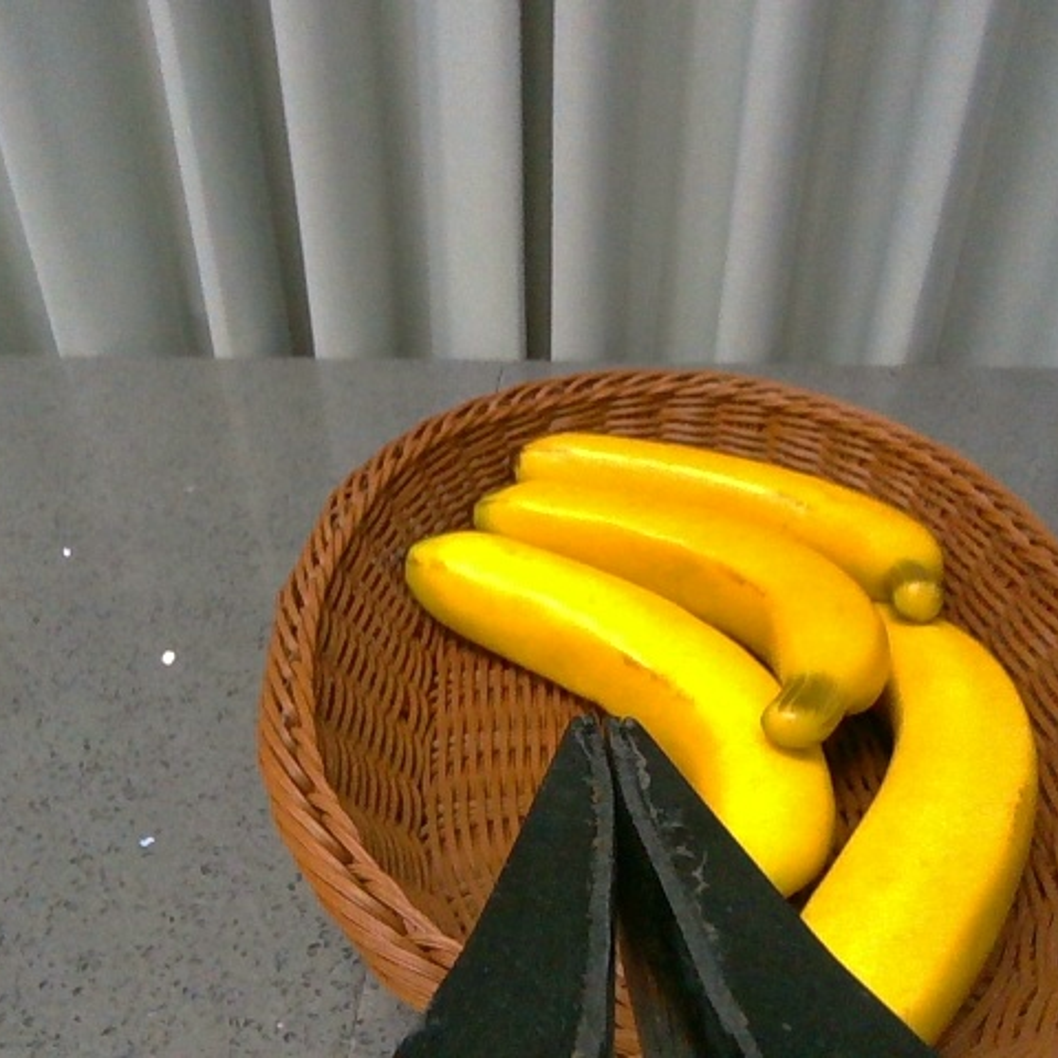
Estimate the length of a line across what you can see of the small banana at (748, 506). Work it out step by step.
Physical size ≈ 17.1 cm
Edges: (550, 435), (942, 576)
Apparent size = √((942 − 550)² + (576 − 435)²) = 417 px
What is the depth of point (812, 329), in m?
0.640
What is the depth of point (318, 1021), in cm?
22.8
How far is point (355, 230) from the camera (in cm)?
60.3
